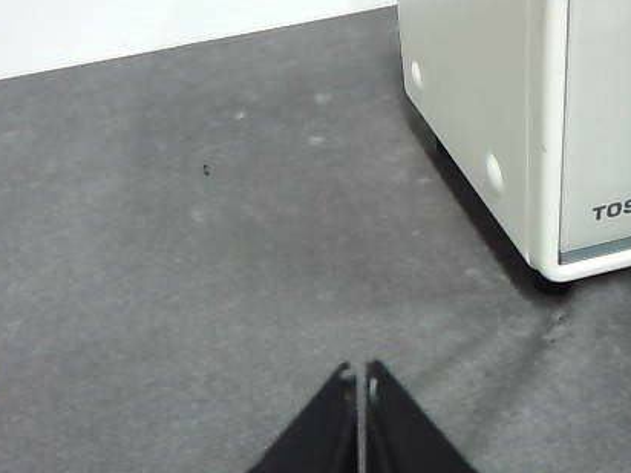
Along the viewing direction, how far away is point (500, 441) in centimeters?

24.8 centimeters

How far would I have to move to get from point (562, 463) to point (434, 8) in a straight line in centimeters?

21.3 centimeters

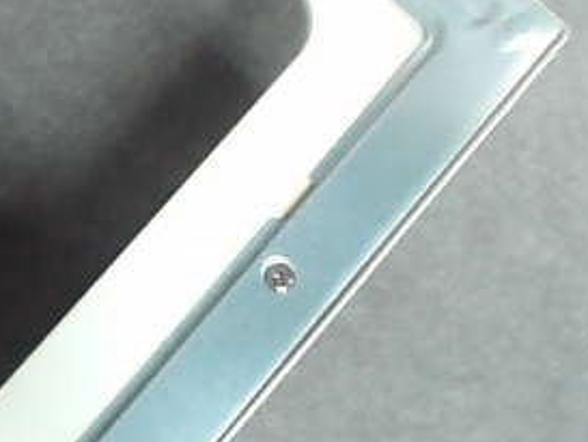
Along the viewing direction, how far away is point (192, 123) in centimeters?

25.5 centimeters

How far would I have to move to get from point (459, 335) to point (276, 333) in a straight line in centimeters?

8.5 centimeters

